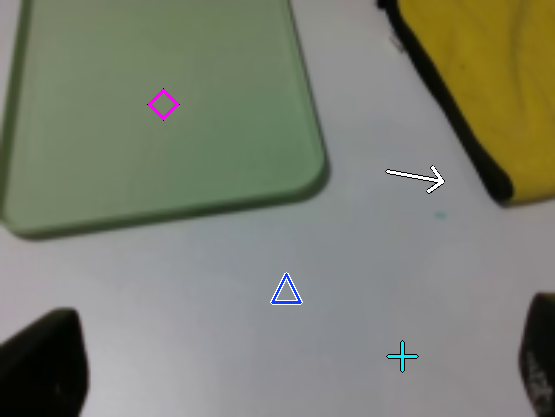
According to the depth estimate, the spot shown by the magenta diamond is 0.418 metres from the camera.
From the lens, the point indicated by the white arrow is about 0.382 metres away.
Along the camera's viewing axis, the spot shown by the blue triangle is 0.340 metres out.
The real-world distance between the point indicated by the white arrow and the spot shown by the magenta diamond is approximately 0.220 metres.
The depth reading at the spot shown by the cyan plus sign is 0.315 metres.
